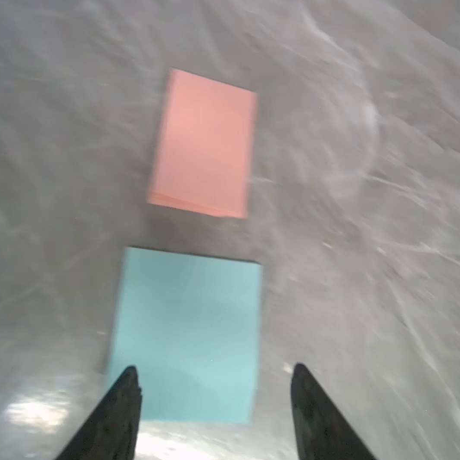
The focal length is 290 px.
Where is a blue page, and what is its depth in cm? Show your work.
Location: (187, 320)
Edge pixels: (113, 330), (258, 348)
Apparent size = √((258 - 113)² + (348 - 330)²) = 146 px
Actual size ≈ 7.8 cm
Distance = focal length · actual size / apparent size = 290 · 7.8 / 146 = 15.5 cm
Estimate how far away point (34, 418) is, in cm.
13.6
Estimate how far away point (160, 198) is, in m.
0.15
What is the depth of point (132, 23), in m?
0.17
